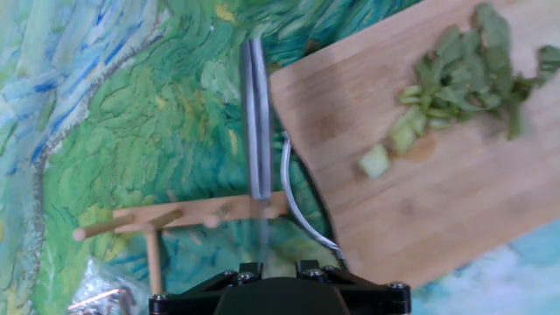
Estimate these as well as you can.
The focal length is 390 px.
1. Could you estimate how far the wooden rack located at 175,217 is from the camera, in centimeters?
34.6
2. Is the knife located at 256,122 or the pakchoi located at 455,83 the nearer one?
knife
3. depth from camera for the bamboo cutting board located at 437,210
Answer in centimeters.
35.5
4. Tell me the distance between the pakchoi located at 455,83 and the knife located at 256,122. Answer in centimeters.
18.8
